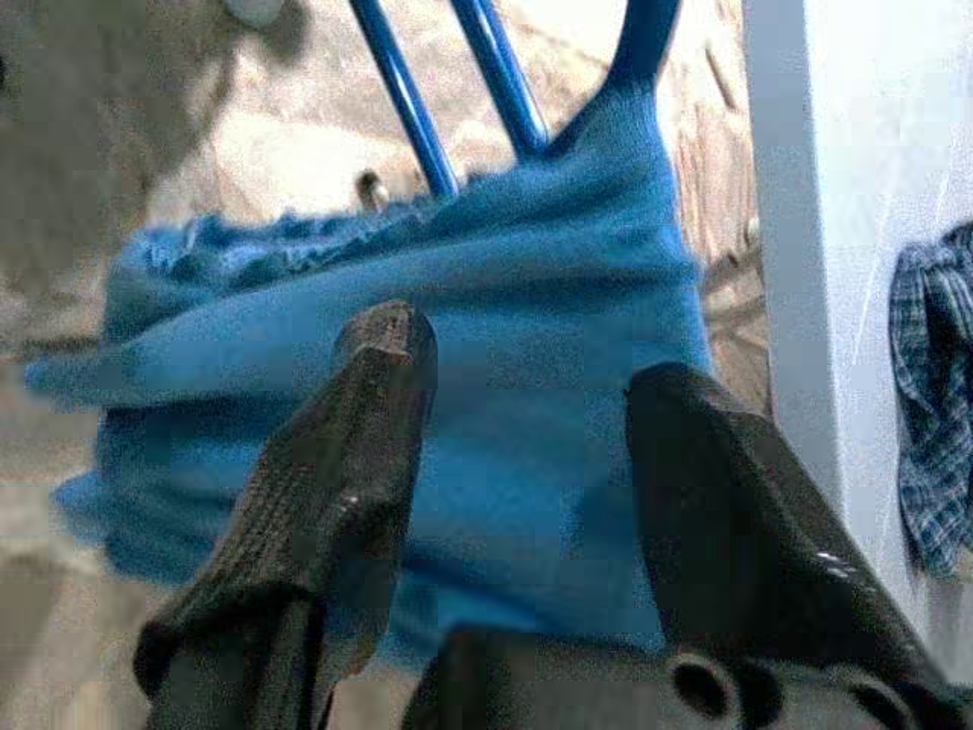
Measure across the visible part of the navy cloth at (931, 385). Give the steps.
Real span: about 26.2 cm
Edge pixels: (931, 245), (931, 572)
Span in pixels = 572 - 245 = 327 px
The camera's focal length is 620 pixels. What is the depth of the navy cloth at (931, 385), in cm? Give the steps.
Distance = focal length * real span / span in pixels = 620 * 26.2 / 327 = 49.7 cm
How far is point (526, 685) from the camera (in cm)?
5.1
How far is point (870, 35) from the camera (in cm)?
45.7
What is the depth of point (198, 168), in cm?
82.2
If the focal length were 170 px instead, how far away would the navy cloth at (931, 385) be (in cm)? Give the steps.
Distance = focal length * real span / span in pixels = 170 * 26.2 / 327 = 13.6 cm
